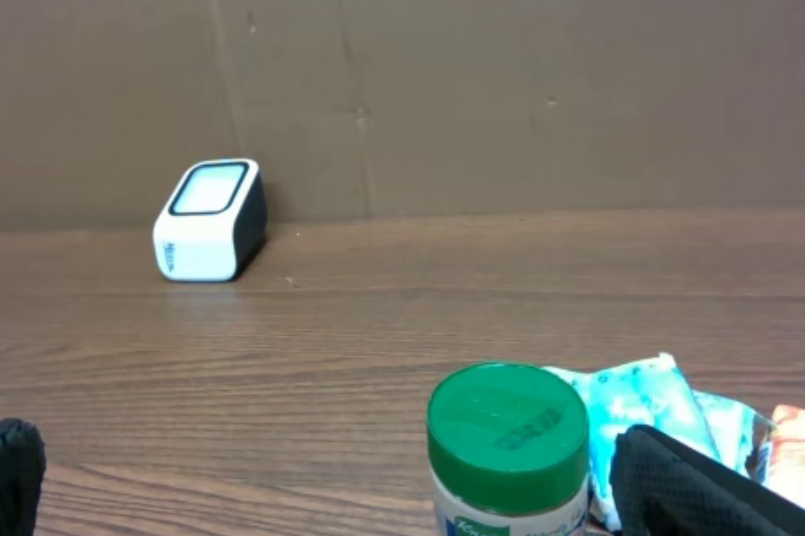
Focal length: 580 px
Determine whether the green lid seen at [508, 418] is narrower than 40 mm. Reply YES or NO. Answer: NO
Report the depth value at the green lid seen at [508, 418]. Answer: 9.2 in
